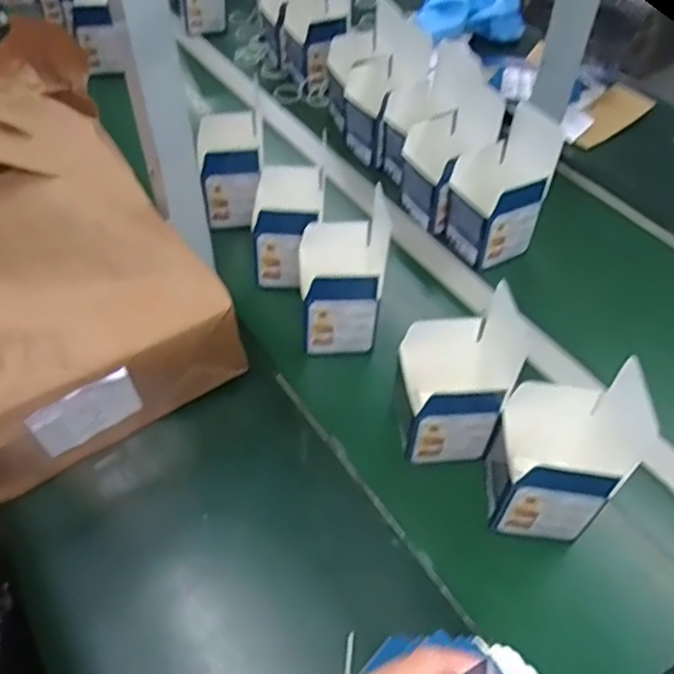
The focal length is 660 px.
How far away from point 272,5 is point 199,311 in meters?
0.68

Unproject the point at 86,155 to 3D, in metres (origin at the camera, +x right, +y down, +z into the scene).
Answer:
(-0.268, -0.194, 0.688)

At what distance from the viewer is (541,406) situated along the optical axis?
23.58 inches

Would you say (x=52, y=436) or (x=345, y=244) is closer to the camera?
(x=52, y=436)

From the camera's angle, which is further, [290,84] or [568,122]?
[290,84]

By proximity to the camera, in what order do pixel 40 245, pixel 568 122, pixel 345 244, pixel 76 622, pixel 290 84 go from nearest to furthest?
1. pixel 76 622
2. pixel 40 245
3. pixel 345 244
4. pixel 568 122
5. pixel 290 84

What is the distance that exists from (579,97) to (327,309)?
0.59 meters

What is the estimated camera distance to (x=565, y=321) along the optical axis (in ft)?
2.89

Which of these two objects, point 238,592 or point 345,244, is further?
point 345,244

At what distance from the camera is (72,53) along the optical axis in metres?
0.85

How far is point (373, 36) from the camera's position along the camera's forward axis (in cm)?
93.9

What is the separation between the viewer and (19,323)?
23.71 inches

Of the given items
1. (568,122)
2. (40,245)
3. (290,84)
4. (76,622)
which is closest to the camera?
(76,622)

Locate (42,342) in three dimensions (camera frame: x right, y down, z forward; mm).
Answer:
(-271, 5, 595)

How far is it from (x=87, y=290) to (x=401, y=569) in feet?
1.30

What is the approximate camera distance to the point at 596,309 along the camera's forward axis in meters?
0.88

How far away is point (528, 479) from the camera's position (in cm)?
54.8

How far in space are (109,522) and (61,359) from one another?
164mm

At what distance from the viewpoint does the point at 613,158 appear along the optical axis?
37.84 inches

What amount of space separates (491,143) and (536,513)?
43.8 cm

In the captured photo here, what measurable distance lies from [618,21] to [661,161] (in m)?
1.21

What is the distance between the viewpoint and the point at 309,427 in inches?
26.67

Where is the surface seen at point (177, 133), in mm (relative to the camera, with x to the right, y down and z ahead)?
(-152, -195, 618)
